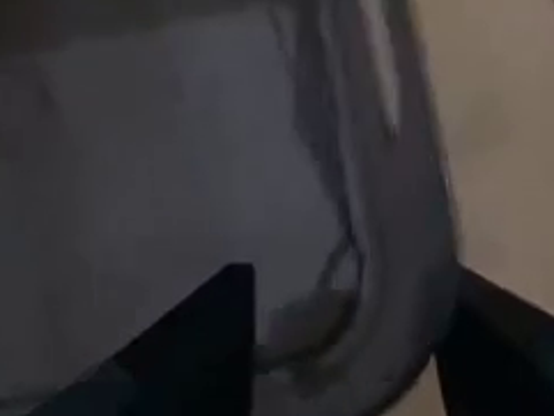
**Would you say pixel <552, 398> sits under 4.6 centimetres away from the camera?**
no

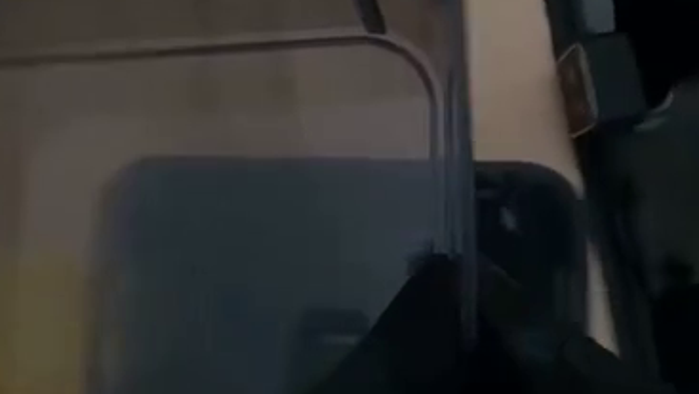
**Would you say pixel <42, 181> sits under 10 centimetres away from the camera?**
no

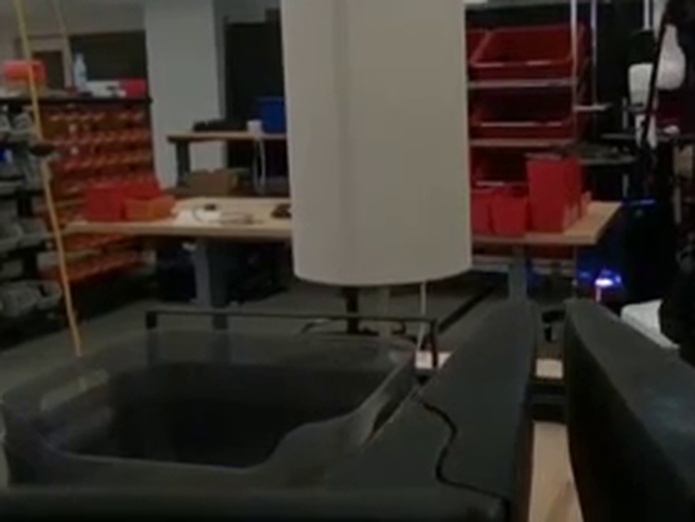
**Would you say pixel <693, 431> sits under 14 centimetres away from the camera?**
yes

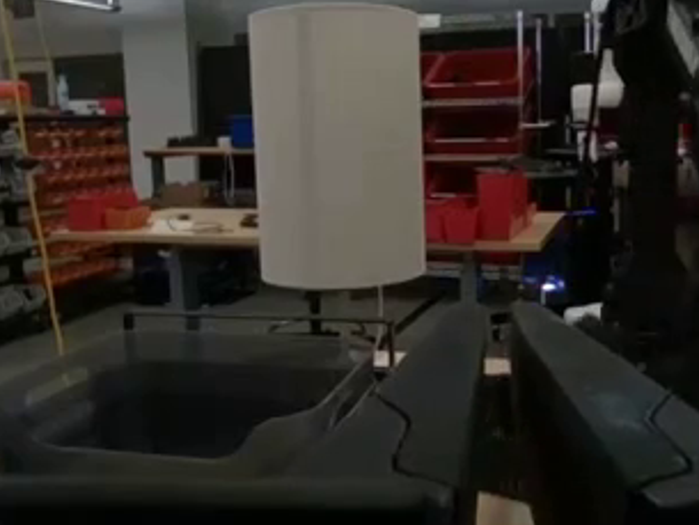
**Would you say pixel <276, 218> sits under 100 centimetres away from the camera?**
yes

